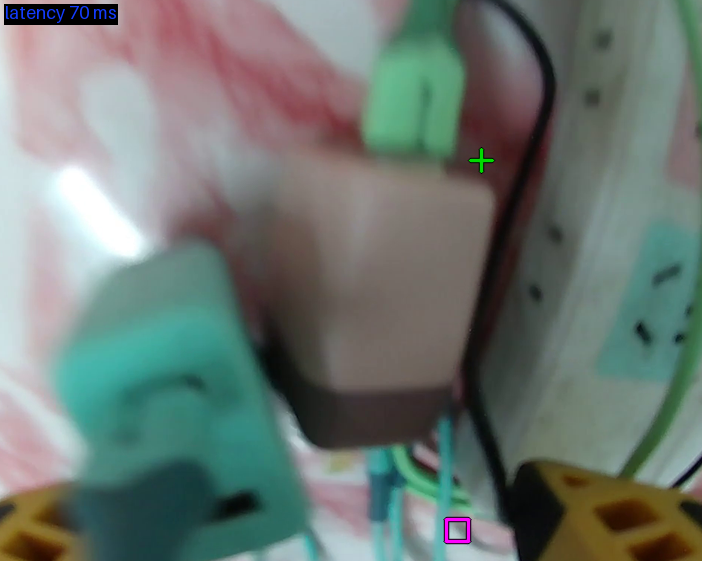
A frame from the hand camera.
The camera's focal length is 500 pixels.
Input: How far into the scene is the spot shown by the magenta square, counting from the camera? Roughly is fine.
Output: 0.15 m.
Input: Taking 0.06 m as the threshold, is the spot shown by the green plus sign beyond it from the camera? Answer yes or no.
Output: Yes.
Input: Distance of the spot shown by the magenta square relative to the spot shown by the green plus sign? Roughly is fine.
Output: 0.12 m.
